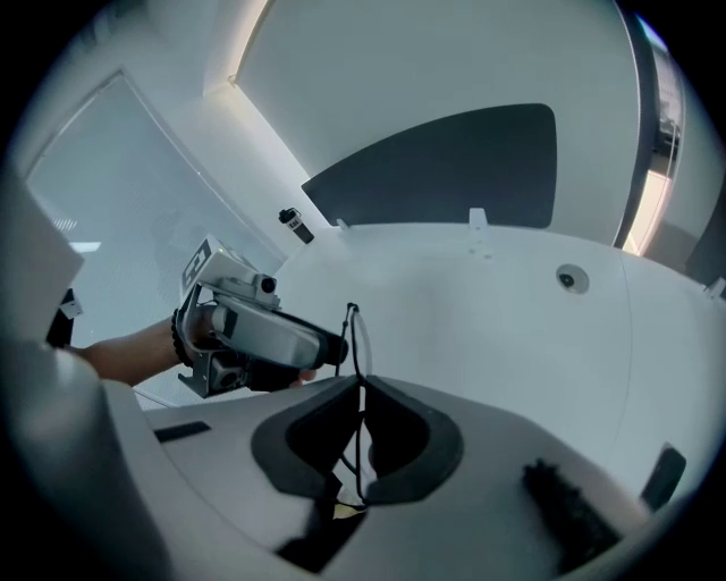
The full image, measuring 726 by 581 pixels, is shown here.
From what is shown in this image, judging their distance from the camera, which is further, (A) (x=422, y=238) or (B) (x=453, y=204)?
(A) (x=422, y=238)

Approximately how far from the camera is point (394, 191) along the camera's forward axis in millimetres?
435

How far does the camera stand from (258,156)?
65.6cm

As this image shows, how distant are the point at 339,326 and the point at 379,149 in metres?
0.440

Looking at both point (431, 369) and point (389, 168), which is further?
point (389, 168)

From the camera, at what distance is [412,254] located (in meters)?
0.427

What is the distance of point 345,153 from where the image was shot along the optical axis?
0.535 metres

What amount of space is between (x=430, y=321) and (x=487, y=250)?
201 millimetres

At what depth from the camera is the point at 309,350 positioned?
104 mm

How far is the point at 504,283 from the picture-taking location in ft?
0.857

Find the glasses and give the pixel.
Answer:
[355, 340]

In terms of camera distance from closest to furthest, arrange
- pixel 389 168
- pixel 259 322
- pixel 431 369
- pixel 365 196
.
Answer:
pixel 259 322 < pixel 431 369 < pixel 389 168 < pixel 365 196

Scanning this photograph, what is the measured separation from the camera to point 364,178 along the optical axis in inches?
17.76

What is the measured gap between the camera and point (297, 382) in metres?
0.143

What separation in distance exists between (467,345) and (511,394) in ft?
0.317

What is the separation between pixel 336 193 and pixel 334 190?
1.5 centimetres

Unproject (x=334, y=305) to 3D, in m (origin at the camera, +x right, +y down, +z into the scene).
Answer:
(-0.083, 0.045, 0.467)

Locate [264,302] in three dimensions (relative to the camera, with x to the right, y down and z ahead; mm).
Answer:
(-113, 15, 180)
